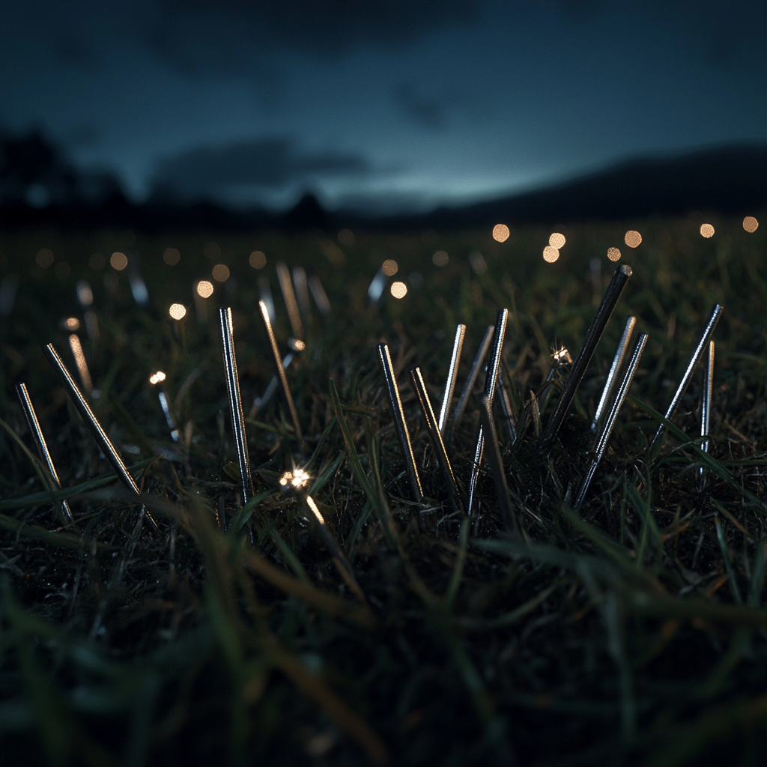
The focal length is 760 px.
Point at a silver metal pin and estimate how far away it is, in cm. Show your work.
Pixel: (489, 395)
Edges: (468, 513), (503, 309)
Size in the image = sqrt((503 - 468)**2 + (513 - 309)**2) = 207 px
Actual size ~ 10.0 cm
Distance from the camera = focal length * actual size / size in the image = 760 * 10.0 / 207 = 36.7 cm
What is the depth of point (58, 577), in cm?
37.2
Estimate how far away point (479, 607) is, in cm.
30.5
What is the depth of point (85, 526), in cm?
40.3
